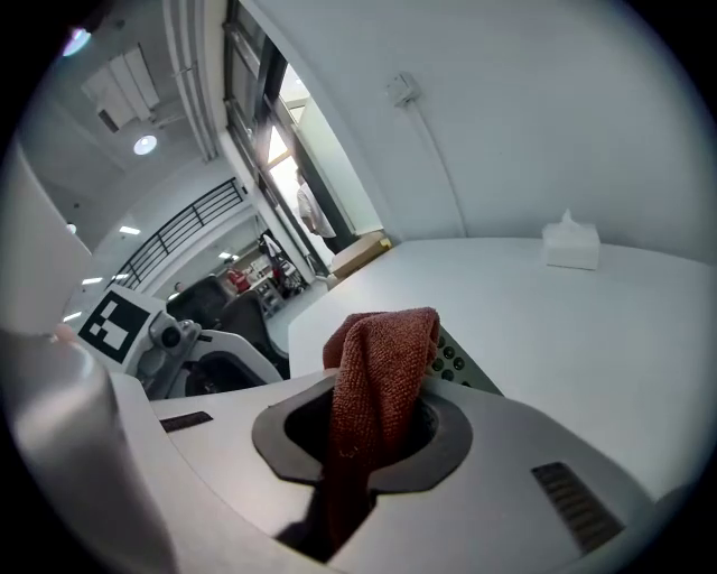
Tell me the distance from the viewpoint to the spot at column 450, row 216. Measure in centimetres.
51.3 centimetres
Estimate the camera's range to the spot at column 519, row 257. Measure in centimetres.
27.9 centimetres
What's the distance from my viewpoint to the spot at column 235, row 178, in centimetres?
347.9 centimetres
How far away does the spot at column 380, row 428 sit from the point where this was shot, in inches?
2.4 inches
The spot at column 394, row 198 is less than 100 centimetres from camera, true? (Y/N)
Y
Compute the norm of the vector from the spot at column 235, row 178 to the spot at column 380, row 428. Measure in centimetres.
569.3 centimetres
